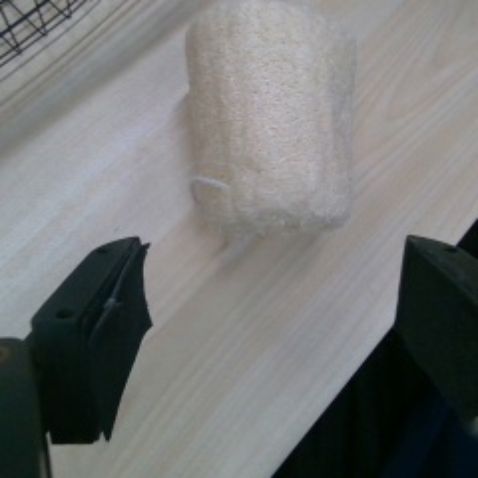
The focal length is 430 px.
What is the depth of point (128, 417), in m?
0.181
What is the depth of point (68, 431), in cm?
7.2
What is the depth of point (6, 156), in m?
0.180
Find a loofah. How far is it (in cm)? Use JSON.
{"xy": [271, 120], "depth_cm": 14.2}
